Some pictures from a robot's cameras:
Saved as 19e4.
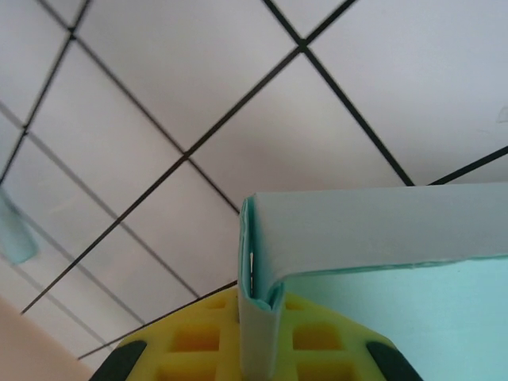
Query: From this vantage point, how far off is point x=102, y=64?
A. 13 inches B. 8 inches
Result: B
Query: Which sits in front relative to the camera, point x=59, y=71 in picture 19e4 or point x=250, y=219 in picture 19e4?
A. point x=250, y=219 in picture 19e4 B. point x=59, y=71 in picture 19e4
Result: A
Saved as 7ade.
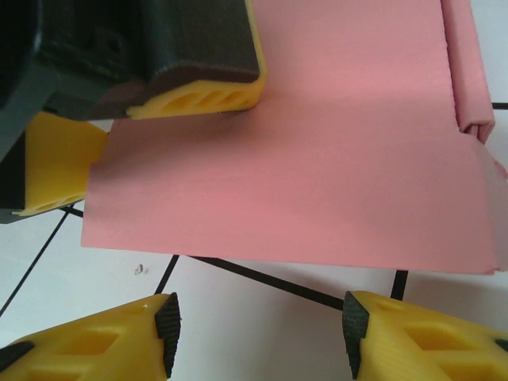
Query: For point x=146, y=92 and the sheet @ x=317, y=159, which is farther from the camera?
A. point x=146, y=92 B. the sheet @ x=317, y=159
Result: B
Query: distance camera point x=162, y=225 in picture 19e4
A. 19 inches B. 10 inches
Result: B
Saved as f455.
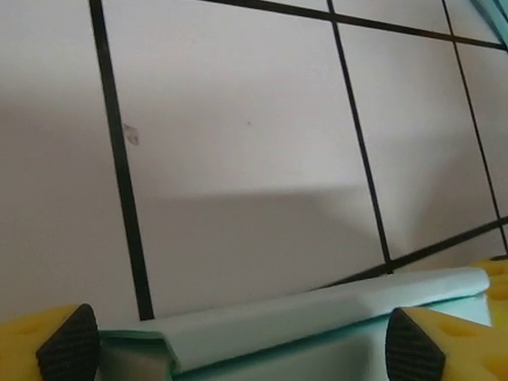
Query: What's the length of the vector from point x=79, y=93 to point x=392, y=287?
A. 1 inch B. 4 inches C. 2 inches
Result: B
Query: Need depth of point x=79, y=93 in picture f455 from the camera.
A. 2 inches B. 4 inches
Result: B
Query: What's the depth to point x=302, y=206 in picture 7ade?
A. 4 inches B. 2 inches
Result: A
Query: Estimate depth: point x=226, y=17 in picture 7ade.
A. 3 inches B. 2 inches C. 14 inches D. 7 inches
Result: A
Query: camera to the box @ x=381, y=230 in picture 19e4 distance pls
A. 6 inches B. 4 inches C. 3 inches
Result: C
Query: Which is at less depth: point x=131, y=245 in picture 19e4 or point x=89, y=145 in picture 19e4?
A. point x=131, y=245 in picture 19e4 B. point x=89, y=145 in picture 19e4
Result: B
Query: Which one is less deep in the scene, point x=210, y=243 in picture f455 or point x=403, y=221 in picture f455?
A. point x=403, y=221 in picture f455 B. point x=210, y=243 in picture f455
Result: B
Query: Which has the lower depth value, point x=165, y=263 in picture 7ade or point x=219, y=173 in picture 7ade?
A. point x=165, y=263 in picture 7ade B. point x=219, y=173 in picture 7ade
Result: B
